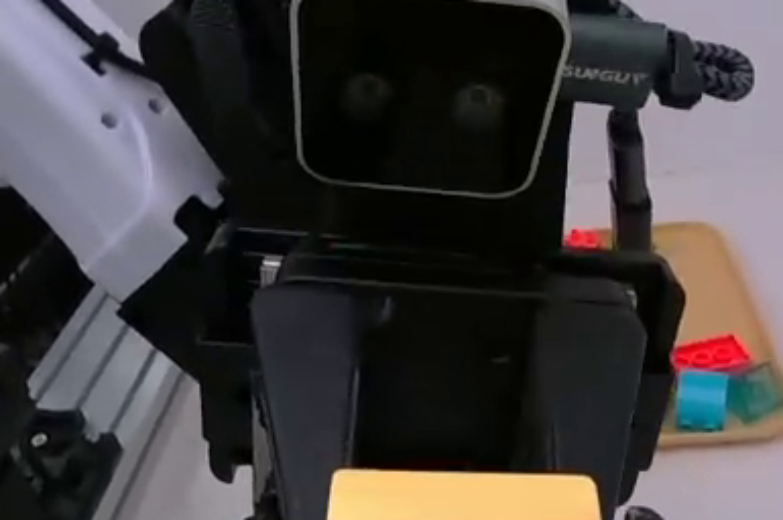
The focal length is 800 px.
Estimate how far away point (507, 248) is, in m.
0.166
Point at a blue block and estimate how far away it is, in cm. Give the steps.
Location: (700, 391)
Edges: (702, 370), (702, 431)
Size in the image = 431 − 370 = 61 px
Real size ≈ 4.1 cm
Depth = focal length × real size ÷ size in the image = 800 × 4.1 ÷ 61 = 53.8 cm
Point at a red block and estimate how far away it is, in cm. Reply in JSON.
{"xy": [718, 354], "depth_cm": 58.1}
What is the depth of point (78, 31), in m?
0.255
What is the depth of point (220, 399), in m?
0.185
